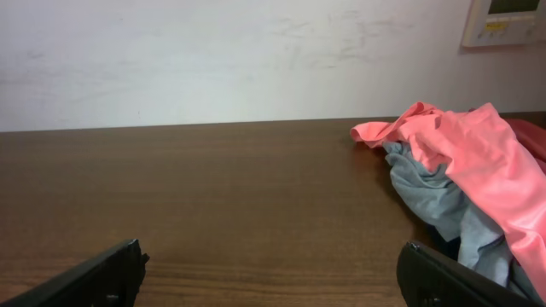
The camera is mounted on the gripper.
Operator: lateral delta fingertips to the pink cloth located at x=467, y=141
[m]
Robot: It's 0.252 m right.
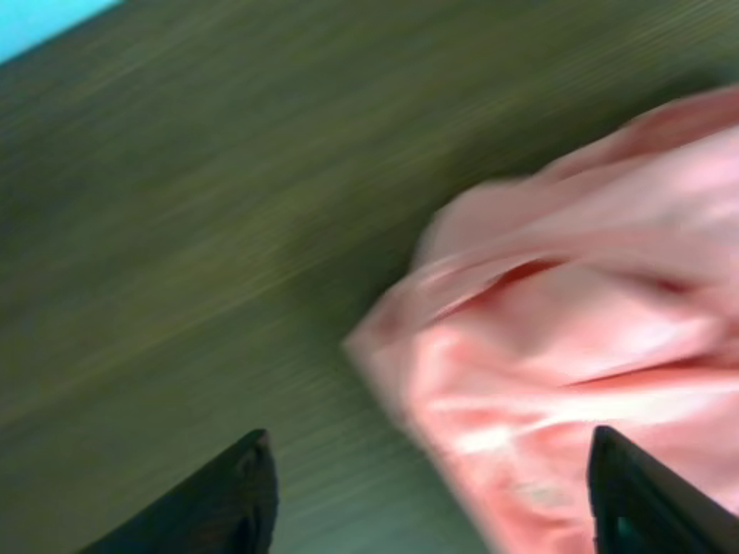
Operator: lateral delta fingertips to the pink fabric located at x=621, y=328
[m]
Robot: It's 0.055 m right.
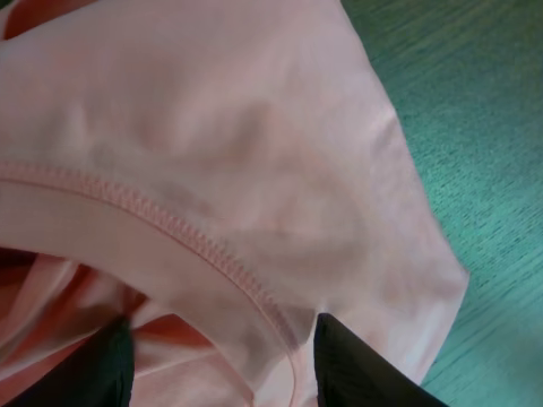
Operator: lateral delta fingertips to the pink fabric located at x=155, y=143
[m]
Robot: It's 0.017 m left.
